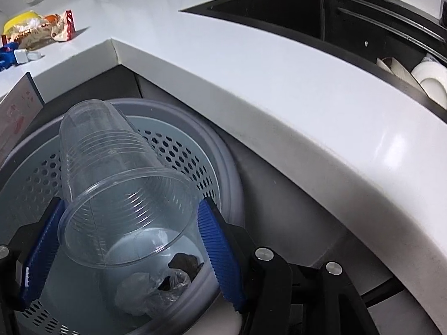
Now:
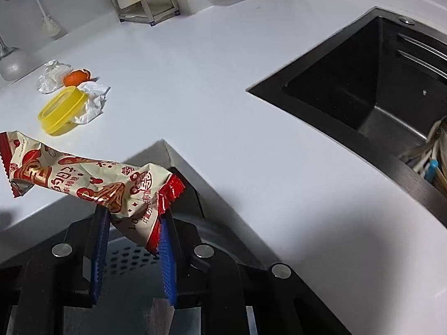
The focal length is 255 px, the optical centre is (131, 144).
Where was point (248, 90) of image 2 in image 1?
[180, 12]
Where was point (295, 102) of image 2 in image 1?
[214, 14]
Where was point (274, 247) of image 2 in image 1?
[181, 68]
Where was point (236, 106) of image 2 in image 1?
[168, 19]
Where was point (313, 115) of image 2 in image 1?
[226, 18]
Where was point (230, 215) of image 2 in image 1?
[153, 66]
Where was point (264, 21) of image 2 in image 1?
out of view
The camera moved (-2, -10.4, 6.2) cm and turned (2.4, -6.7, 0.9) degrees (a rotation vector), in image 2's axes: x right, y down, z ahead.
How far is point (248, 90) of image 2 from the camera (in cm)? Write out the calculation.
In image 1: (180, 12)
Lens distortion: too large to triangulate
Estimated depth ≈ 22.4 cm
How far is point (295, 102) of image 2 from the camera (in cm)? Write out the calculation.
In image 1: (214, 14)
Lens distortion: too large to triangulate
Estimated depth ≈ 18.6 cm
